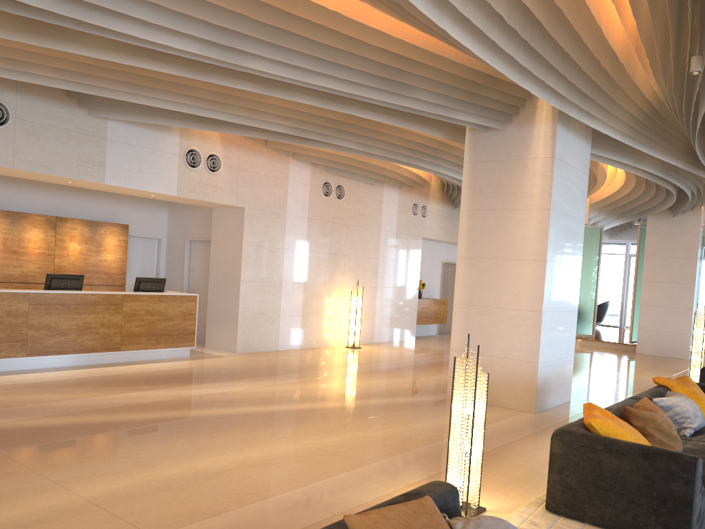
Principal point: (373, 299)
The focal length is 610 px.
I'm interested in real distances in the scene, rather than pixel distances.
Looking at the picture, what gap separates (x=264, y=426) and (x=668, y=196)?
11.4 meters

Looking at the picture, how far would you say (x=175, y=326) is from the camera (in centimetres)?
986

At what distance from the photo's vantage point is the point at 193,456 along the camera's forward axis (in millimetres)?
4940

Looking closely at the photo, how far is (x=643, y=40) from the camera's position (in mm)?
5817

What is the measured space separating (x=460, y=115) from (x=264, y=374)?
4.55 metres

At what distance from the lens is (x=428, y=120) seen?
8125 mm

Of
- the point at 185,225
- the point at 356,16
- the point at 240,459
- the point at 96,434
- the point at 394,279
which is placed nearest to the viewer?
the point at 240,459

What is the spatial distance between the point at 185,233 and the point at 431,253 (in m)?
7.01

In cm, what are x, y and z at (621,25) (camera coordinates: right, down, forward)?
(250, -276, 615)

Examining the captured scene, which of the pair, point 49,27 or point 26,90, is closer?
point 49,27

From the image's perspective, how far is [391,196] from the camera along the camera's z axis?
14215 mm

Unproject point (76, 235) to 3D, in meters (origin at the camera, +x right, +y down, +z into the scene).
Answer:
(-5.21, -1.12, 10.70)

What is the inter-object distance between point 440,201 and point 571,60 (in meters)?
9.74

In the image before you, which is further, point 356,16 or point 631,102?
point 631,102

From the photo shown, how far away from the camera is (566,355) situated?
819 centimetres

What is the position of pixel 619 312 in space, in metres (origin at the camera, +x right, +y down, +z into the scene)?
(9.48, 0.48, 23.50)

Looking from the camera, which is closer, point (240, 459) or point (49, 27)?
point (240, 459)

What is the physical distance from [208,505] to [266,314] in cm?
759

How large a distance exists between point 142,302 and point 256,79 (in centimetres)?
424

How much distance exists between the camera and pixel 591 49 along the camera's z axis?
19.1 feet

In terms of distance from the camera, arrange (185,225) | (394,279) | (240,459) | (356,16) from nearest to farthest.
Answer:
(240,459)
(356,16)
(185,225)
(394,279)

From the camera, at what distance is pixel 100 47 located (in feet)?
19.5

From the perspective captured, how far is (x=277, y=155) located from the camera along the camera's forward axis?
11319 mm
